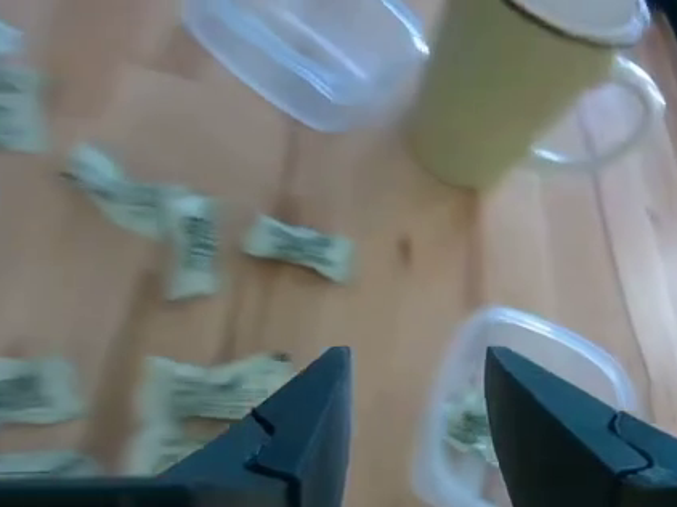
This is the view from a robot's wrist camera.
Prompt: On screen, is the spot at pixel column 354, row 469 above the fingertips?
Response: no

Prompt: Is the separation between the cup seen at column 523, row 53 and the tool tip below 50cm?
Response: yes

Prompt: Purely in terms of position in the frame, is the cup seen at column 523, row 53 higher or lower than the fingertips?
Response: higher

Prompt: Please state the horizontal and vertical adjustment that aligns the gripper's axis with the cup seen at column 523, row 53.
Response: 5.5cm right / 7.1cm up

